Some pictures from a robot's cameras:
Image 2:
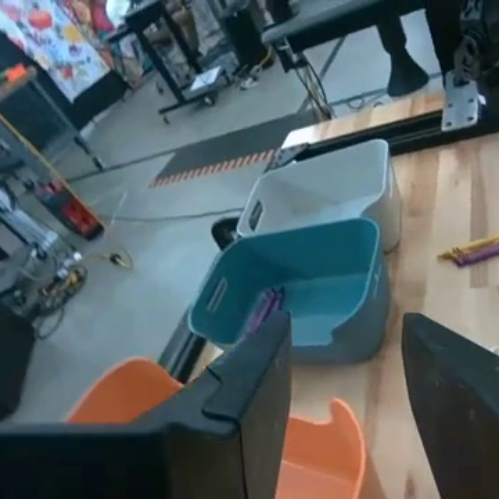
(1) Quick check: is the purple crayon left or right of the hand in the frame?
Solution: right
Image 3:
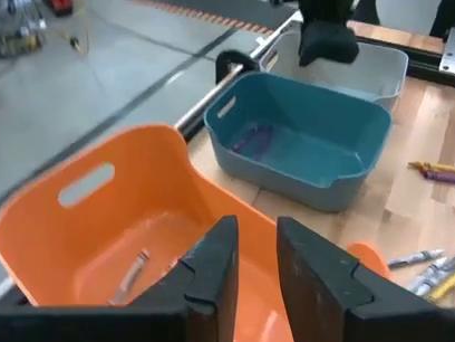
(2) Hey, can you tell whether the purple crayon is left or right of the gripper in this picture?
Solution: right
